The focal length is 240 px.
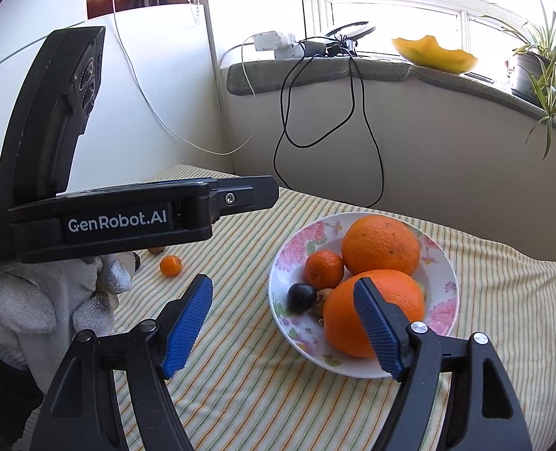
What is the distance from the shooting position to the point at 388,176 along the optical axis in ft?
1.467

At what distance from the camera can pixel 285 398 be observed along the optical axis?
0.146 m

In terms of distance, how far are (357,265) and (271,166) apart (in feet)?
1.491

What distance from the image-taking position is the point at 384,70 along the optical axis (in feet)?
1.039

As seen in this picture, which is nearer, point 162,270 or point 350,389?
point 350,389

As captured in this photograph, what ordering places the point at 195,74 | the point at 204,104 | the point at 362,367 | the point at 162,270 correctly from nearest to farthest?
1. the point at 362,367
2. the point at 162,270
3. the point at 195,74
4. the point at 204,104

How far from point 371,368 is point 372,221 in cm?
12.3

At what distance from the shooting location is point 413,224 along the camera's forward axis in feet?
0.893

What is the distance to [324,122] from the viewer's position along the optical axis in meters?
0.444

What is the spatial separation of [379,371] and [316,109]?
1.489 feet

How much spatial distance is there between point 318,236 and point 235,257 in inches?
3.86

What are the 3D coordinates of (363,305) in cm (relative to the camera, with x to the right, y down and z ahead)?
(3.9, 3.7, 9.8)

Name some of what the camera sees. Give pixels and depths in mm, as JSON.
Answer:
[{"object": "dark plum", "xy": [301, 298], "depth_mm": 182}, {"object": "small mandarin", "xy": [171, 265], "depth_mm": 250}]

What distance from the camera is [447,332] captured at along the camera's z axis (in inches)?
5.33

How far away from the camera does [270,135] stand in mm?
535

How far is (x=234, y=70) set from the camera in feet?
1.536

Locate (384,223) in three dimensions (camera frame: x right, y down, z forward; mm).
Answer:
(94, -2, 194)

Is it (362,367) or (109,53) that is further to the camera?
(109,53)
